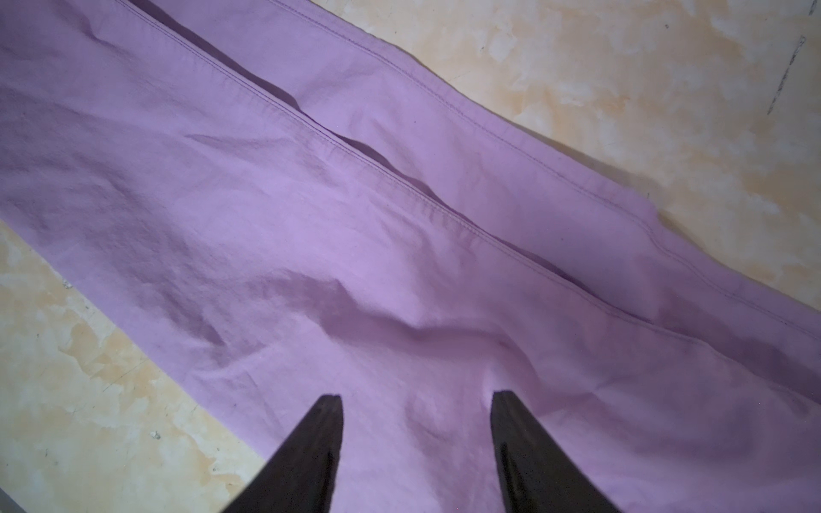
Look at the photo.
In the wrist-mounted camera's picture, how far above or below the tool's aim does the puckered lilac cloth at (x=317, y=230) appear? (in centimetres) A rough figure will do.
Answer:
2 up
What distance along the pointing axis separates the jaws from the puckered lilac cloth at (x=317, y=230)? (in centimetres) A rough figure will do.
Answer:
11
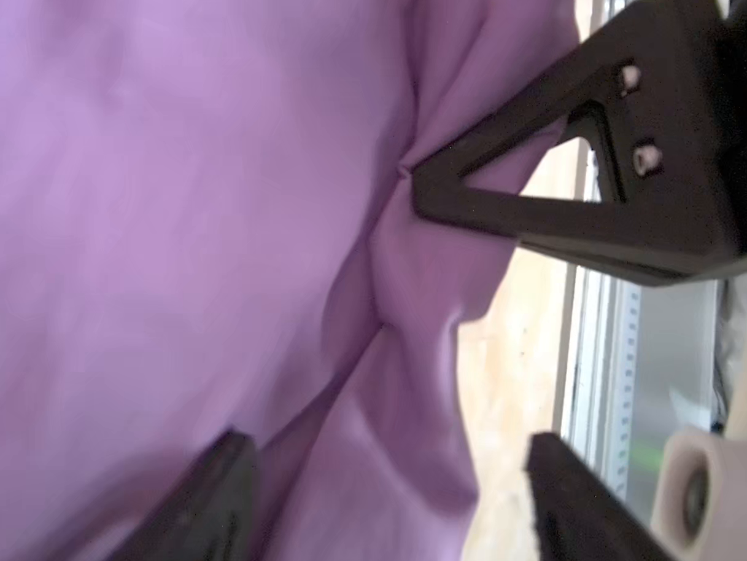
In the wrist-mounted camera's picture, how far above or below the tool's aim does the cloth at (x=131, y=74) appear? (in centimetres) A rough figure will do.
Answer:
8 up
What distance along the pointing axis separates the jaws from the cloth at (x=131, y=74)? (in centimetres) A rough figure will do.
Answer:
2
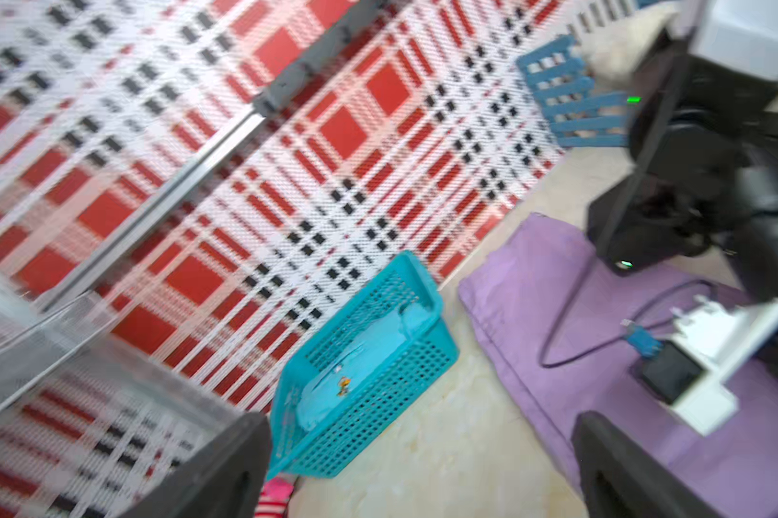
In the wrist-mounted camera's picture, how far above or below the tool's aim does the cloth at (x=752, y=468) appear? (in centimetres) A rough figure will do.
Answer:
15 down
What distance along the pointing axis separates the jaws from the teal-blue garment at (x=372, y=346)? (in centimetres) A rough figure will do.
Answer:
34
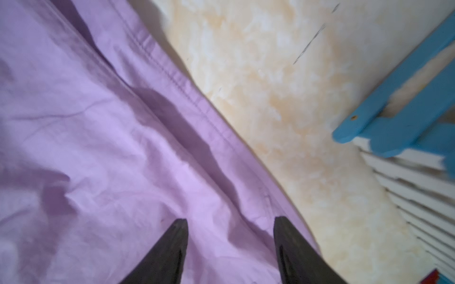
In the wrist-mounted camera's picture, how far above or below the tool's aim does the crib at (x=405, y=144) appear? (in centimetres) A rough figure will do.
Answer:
4 up
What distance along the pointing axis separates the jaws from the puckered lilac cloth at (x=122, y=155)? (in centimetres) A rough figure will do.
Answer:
5
